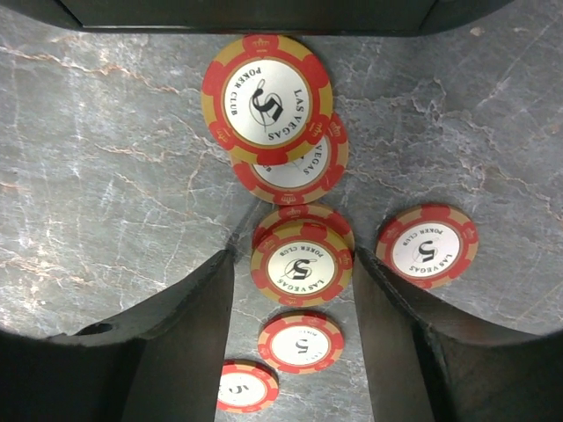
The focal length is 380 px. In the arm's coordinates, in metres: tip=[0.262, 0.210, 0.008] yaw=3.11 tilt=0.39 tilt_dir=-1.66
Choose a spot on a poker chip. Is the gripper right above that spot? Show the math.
Poker chip: pixel (266, 98)
Going straight down, the gripper lands at: (292, 254)
Offset right in the picture ≈ -0.007 m
Offset up in the picture ≈ 0.062 m
Picture right, in the arm's axes = (cos(yaw), sin(yaw)) = (cos(3.11), sin(3.11)) = (-1.000, 0.032)
Picture up, in the arm's axes = (-sin(yaw), cos(yaw)) = (-0.032, -1.000)
Move = offset right · picture right + offset up · picture up = -0.007 · (-1.000, 0.032) + 0.062 · (-0.032, -1.000) = (0.005, -0.062) m
New position = tip + move = (0.262, 0.210) + (0.005, -0.062) = (0.267, 0.148) m
Distance to move = √(0.005² + (-0.062)²) = 0.062 m
Lined up (within 0.02 m)? 0.062 ≥ 0.02, so no
